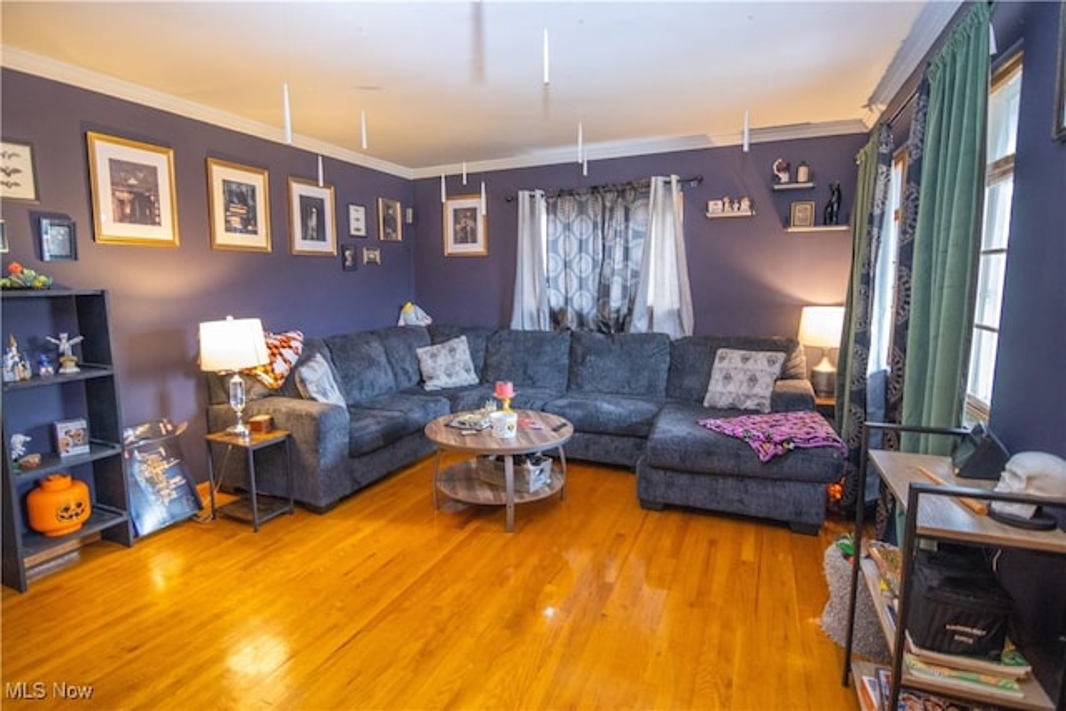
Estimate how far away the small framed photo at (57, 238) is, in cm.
264.5
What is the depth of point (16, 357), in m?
2.396
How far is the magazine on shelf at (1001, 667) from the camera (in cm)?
126.8
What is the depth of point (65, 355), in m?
2.553
